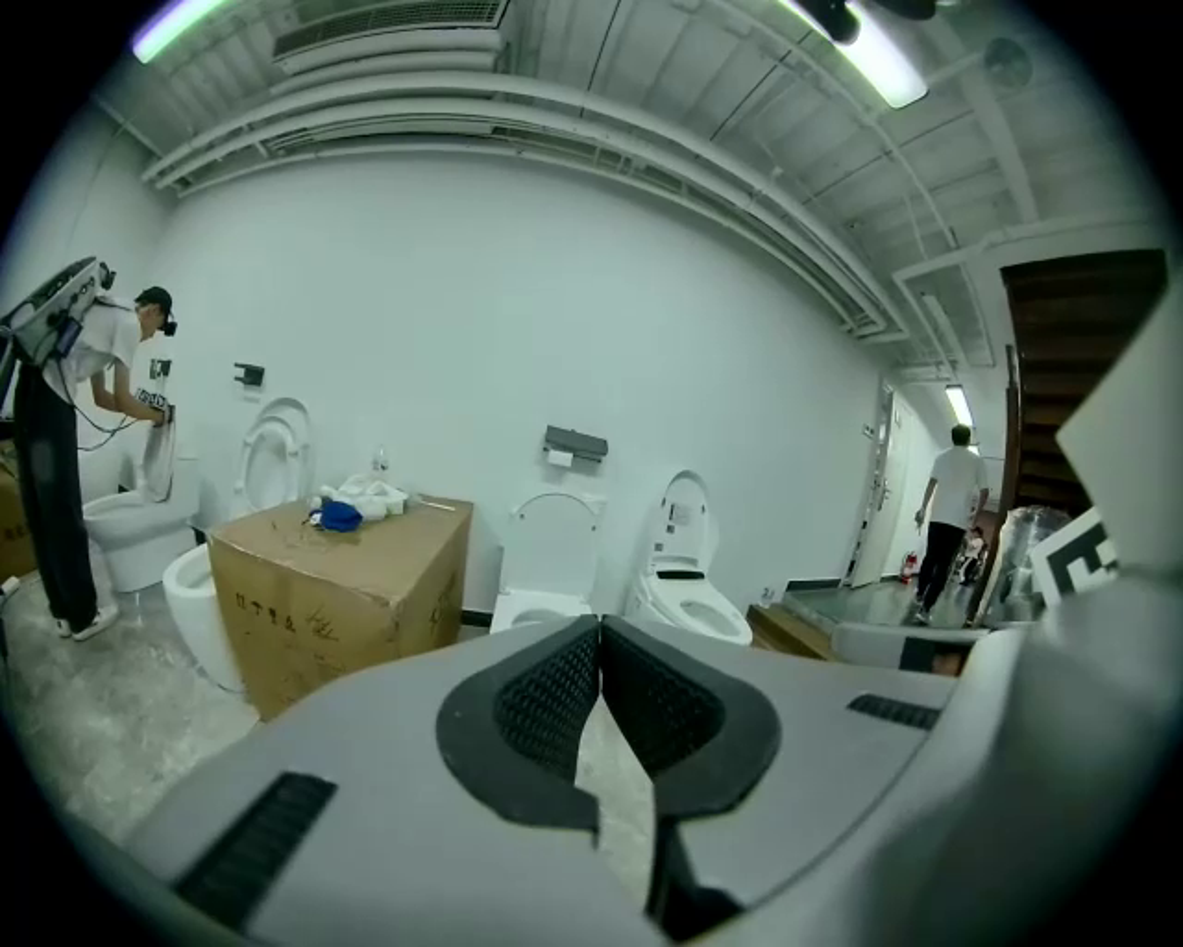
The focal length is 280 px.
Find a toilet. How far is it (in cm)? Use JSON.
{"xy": [548, 566], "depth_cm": 102.5}
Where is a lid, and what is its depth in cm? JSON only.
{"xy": [684, 537], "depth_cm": 139.8}
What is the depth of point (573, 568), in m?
1.048
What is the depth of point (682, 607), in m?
1.189
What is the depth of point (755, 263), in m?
1.428
